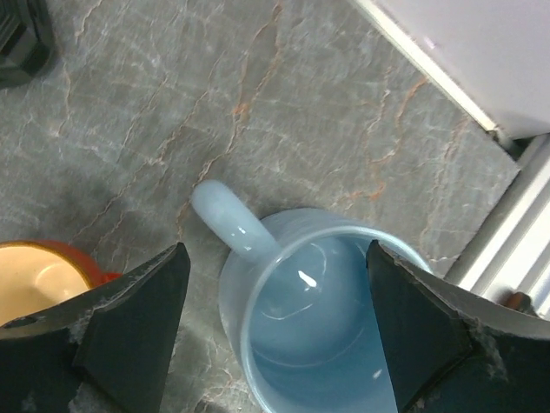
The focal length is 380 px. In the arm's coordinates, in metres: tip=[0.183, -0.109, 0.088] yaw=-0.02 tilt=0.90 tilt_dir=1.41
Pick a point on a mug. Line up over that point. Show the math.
Mug: pixel (297, 312)
Spot straight below the gripper: (277, 252)
Error right in the image ≈ 0.025 m
Error up in the image ≈ -0.047 m
Image right, in the arm's axes = (cos(yaw), sin(yaw)) = (cos(-0.02), sin(-0.02)) = (1.000, -0.020)
Image up, in the arm's axes = (-sin(yaw), cos(yaw)) = (0.020, 1.000)
Move = error right × image right + error up × image up = 0.025 × (1.000, -0.020) + (-0.047) × (0.020, 1.000) = (0.024, -0.048) m
New position = tip + move = (0.183, -0.109) + (0.024, -0.048) = (0.207, -0.157) m
Distance to move = √(0.024² + (-0.048)²) = 0.054 m
Lined up to begin with (within 0.02 m)? 0.054 ≥ 0.02, so no
